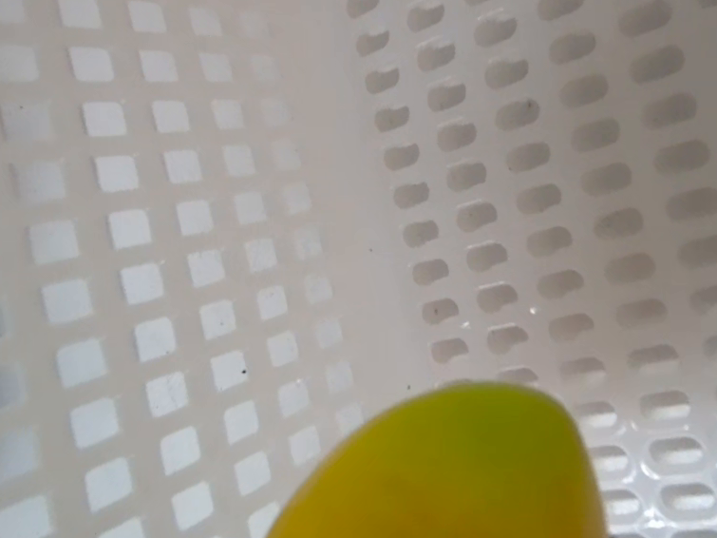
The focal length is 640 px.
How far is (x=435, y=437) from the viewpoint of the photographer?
80 millimetres

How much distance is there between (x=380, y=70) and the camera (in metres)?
0.161

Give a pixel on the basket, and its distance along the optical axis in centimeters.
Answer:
(76,159), 12.5 centimeters

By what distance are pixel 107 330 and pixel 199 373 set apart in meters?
0.020

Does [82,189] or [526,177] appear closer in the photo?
[82,189]

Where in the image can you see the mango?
(432, 510)

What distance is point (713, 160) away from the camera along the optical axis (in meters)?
0.125

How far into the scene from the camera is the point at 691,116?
0.125 m

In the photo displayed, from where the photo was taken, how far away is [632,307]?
0.452 feet

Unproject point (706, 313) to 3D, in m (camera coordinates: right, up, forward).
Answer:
(0.074, -0.009, 0.130)

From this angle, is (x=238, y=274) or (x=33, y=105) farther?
(x=238, y=274)

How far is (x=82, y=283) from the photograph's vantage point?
12.3 centimetres

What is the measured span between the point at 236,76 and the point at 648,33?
93 millimetres

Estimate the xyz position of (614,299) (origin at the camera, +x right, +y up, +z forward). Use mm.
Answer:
(58, -6, 139)

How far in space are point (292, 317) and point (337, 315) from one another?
0.045ft

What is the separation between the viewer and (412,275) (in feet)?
0.539

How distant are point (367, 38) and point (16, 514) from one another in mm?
119

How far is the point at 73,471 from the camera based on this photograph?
4.64 inches

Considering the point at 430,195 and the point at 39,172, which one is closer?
the point at 39,172
